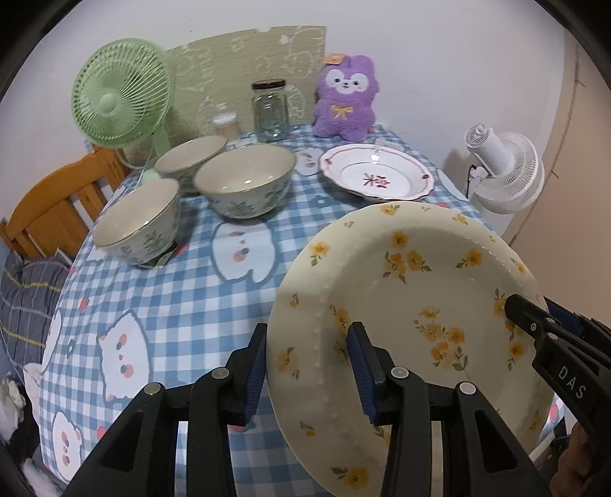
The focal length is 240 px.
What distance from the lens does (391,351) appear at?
12.8 cm

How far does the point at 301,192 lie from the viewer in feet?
1.078

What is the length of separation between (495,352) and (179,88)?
2.290 ft

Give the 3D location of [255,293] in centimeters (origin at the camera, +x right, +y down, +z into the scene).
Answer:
(-5.1, 2.6, 22.6)

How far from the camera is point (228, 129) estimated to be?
431 mm

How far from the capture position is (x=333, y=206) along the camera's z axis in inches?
12.08

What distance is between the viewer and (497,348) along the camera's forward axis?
0.119m

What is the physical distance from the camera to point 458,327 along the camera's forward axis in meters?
0.134

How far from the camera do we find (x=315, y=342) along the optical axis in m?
0.106

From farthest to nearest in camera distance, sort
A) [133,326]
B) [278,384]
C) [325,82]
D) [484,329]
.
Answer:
[325,82] > [133,326] > [484,329] > [278,384]

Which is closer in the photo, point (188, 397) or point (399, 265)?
point (188, 397)

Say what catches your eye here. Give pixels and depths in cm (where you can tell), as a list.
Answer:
- purple plush toy [343, 101]: 39.4 cm
- small jar [225, 124]: 41.9 cm
- green fan [120, 95]
- glass jar [270, 111]
- wooden chair [50, 206]

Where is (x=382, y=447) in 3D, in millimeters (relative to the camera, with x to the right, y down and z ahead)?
(37, 89, 87)

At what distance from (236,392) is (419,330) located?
4.57 inches

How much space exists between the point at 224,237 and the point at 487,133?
667 millimetres

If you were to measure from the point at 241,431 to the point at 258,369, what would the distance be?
0.355ft

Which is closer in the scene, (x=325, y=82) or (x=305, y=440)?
(x=305, y=440)

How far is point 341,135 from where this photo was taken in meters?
0.453
